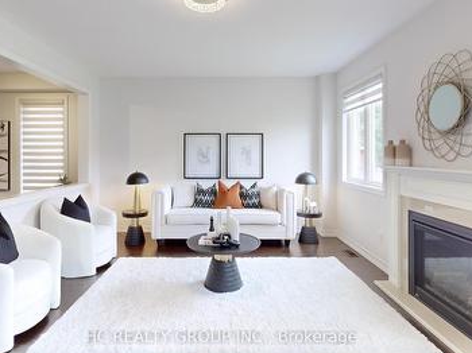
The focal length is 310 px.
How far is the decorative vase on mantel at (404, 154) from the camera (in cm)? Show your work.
Opposite edges: (403, 139), (403, 166)
Actual size ≈ 26.7 cm
Apparent size = 166 − 139 = 27 px
Distance = focal length × actual size ÷ apparent size = 310 × 26.7 ÷ 27 = 306.6 cm
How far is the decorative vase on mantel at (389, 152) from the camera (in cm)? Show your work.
Opposite edges: (389, 139), (389, 165)
Actual size ≈ 26.8 cm
Apparent size = 165 − 139 = 26 px
Distance = focal length × actual size ÷ apparent size = 310 × 26.8 ÷ 26 = 319.5 cm
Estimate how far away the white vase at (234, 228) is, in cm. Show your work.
Opposite edges: (233, 214), (234, 241)
Actual size ≈ 27.9 cm
Apparent size = √((234 − 233)² + (241 − 214)²) = 27 px
Distance = focal length × actual size ÷ apparent size = 310 × 27.9 ÷ 27 = 320.3 cm
